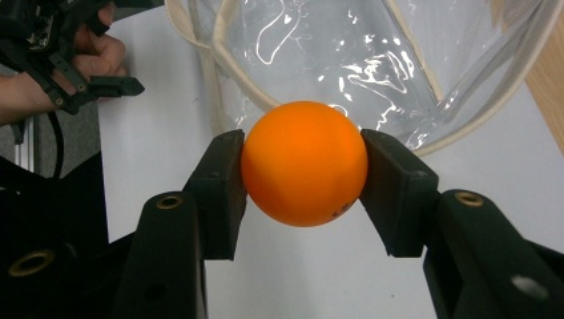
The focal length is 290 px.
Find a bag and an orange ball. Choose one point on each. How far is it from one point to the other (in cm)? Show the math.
Bag: pixel (418, 65), depth: about 32.7 cm
Orange ball: pixel (303, 158), depth: about 8.8 cm
Difference in the image plane: about 18.2 cm
Depth difference = 32.7 - 8.8 = 23.9 cm
Total distance = sqrt(difference in the image plane^2 + depth difference^2) = sqrt(18.2^2 + 23.9^2) = 30.0 cm
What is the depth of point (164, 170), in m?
0.34
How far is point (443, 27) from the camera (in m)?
0.33
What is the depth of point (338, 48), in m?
0.35
